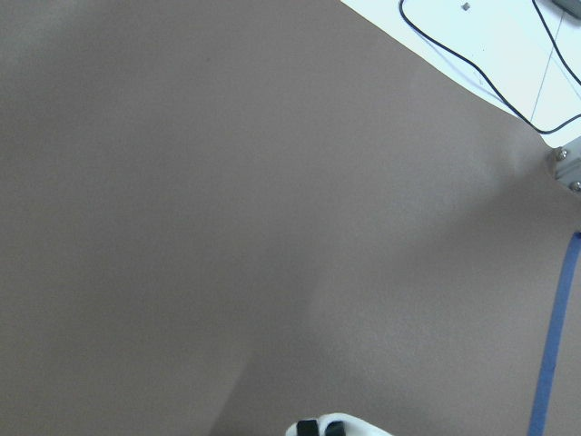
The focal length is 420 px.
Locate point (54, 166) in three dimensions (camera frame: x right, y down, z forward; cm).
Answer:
(-11.6, -2.7, 20.8)

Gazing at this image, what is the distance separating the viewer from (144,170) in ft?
0.727

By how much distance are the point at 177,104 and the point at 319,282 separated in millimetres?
129

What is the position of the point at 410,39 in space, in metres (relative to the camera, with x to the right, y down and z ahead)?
(0.145, -0.219, 0.511)

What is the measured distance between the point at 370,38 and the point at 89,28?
0.621ft

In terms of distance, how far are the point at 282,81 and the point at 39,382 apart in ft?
0.686

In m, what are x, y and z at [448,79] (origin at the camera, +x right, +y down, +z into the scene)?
(0.120, -0.108, 0.322)

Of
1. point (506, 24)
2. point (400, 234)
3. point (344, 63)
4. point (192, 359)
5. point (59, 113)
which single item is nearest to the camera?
point (192, 359)

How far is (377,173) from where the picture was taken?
0.267 metres

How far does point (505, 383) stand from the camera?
243 millimetres

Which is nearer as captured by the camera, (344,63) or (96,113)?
(96,113)

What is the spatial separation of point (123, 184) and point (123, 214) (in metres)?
0.016

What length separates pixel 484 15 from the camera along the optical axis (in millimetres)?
579

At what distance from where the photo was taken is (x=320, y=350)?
0.216 m

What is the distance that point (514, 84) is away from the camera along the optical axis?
1.780 feet

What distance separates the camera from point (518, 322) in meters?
0.261

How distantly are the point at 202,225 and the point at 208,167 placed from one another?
0.034 m

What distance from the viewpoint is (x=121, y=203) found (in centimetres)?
21.1

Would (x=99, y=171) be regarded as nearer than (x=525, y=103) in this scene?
Yes

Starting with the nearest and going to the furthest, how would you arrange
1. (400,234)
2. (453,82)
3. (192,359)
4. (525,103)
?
(192,359) → (400,234) → (453,82) → (525,103)

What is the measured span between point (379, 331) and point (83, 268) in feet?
0.501

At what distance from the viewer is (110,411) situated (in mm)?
179
